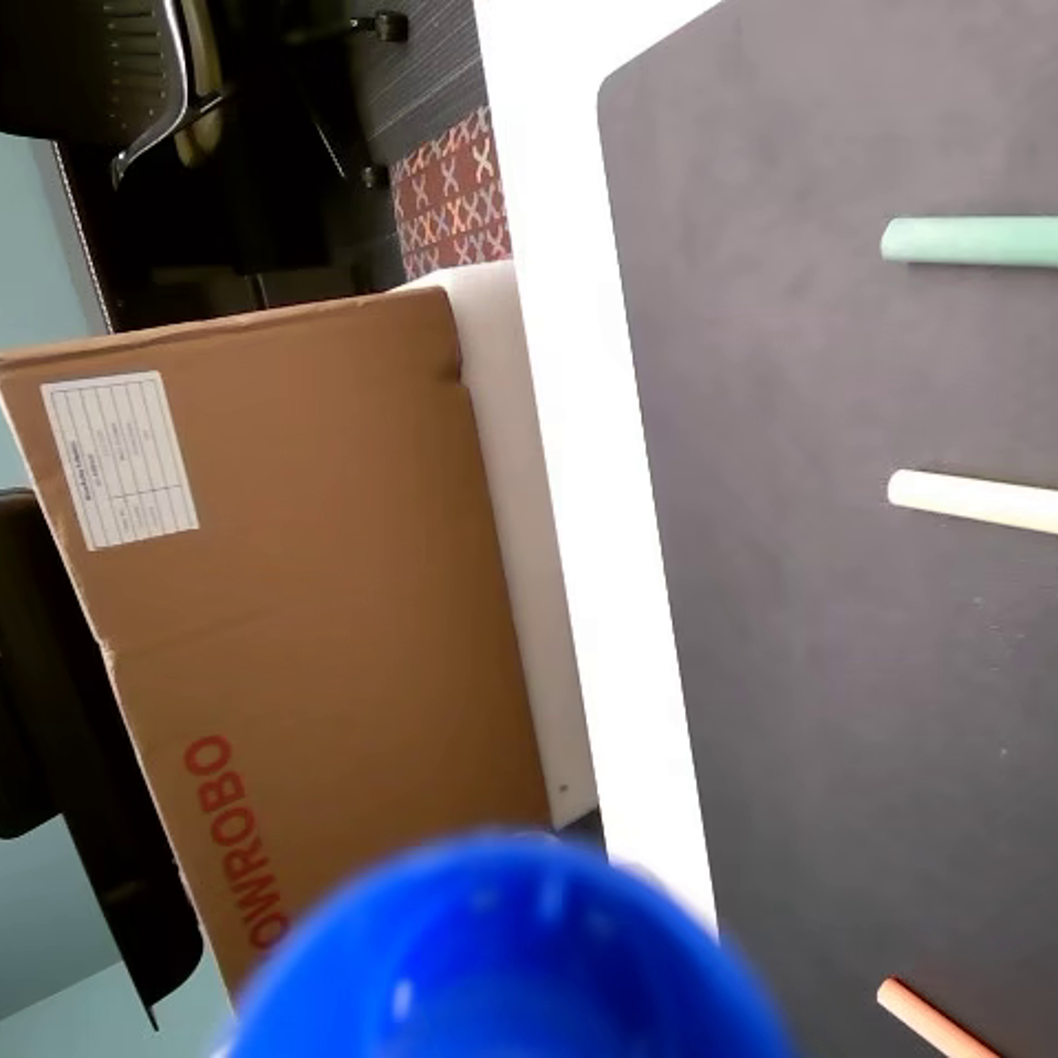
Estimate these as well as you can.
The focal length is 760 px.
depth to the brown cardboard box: 16.7 inches
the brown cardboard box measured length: 13.0 inches
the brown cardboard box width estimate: 8.6 inches
